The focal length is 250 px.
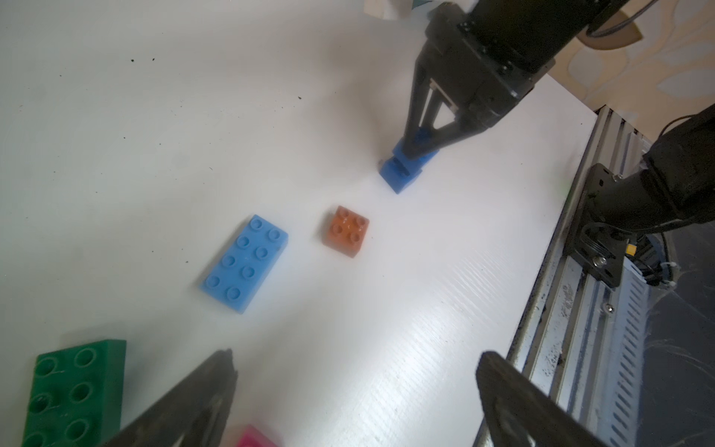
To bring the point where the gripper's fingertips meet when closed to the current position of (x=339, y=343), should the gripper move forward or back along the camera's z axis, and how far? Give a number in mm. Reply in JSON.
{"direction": "forward", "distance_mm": 98}

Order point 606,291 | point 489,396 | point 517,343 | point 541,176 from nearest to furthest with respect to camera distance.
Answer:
1. point 489,396
2. point 517,343
3. point 606,291
4. point 541,176

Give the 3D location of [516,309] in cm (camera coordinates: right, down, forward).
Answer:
(16.0, 8.2, 24.9)

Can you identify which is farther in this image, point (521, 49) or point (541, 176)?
point (541, 176)

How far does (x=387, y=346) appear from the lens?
202 mm

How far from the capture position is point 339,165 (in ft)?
0.847

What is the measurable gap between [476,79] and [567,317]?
0.257 m

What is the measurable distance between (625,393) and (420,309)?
22.1cm

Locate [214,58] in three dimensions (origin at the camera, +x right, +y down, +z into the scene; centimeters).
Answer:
(-15.4, -16.6, 27.0)

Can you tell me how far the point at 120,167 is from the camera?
0.200 metres

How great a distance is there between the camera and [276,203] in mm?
223

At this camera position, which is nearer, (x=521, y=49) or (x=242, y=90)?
(x=521, y=49)

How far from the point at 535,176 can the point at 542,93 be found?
0.654ft

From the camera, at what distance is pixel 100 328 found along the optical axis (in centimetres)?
15.9

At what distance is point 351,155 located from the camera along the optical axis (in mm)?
268

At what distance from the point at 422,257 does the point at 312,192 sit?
12.2cm

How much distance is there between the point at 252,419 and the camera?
0.162 meters

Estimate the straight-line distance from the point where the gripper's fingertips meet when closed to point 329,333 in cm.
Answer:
10.6

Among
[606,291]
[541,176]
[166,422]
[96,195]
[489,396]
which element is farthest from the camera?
[541,176]

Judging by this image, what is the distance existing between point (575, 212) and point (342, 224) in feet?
1.071

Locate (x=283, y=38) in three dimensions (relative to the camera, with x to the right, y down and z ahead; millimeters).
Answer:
(-90, -215, 311)

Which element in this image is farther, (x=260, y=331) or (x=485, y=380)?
(x=260, y=331)

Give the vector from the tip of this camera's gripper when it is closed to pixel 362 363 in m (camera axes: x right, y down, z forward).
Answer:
(0.005, 0.051, 0.097)

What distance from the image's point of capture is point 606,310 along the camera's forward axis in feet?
0.911

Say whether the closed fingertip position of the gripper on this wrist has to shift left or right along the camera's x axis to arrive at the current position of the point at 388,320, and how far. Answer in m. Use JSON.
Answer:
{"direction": "right", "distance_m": 0.027}

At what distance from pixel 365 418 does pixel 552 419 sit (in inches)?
5.93

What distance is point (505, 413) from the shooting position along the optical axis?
79 millimetres
